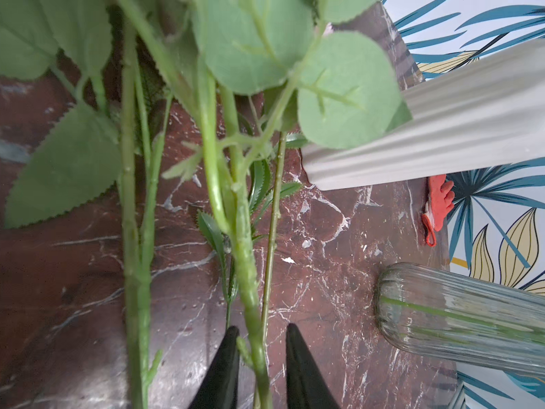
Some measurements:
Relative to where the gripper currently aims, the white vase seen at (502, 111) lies 0.123 metres to the right and 0.075 metres up.
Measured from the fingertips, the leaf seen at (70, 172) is 0.105 metres away.
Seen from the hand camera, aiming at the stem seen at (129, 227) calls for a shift up.
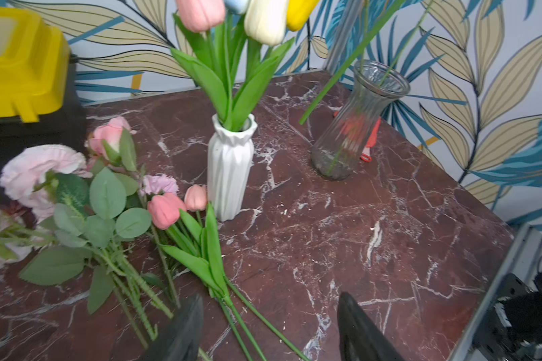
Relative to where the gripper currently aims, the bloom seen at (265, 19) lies 0.002 metres to the left and 0.110 metres up.
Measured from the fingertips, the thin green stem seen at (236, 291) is 0.261 metres away.
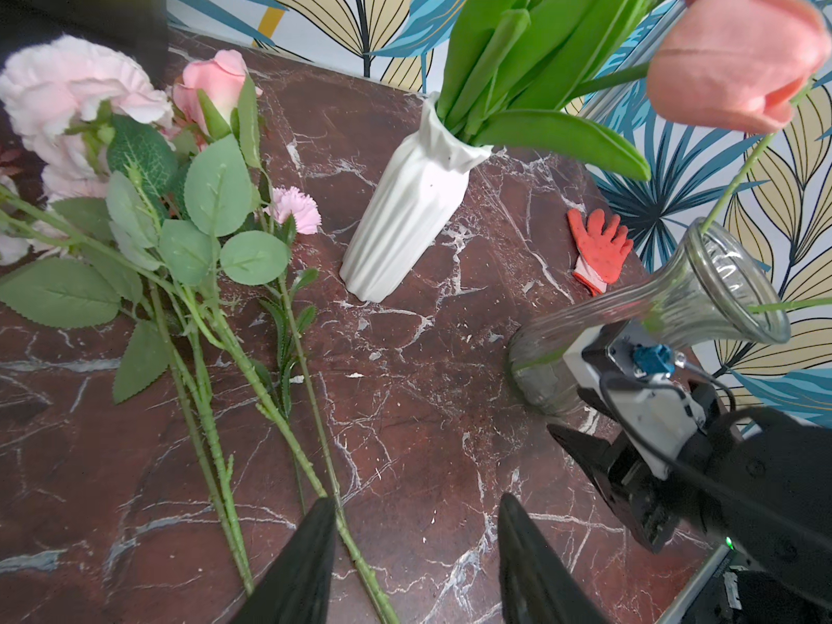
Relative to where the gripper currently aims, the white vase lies 0.004 metres to the right and 0.050 metres up.
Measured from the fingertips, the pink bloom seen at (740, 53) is 0.156 metres away.
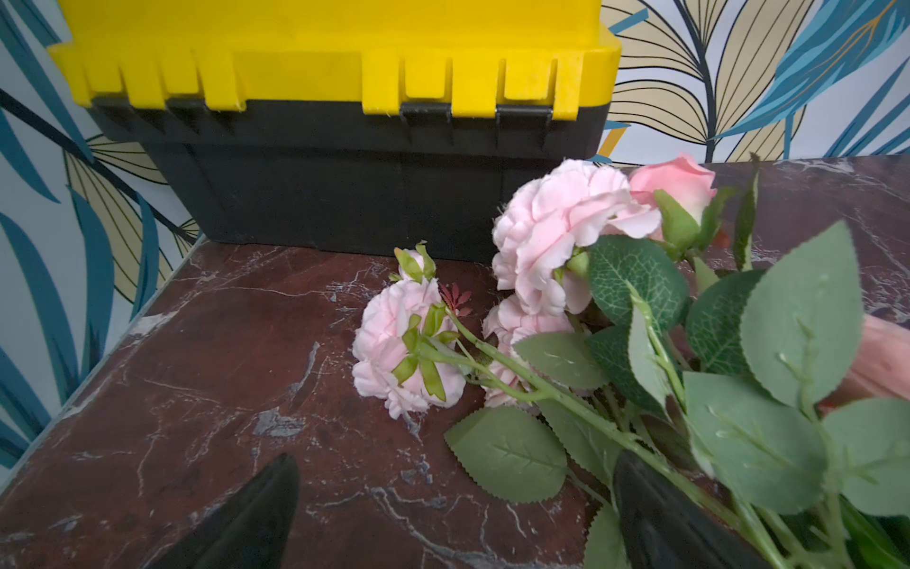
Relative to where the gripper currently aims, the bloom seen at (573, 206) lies 0.050 metres to the right and 0.054 metres up.
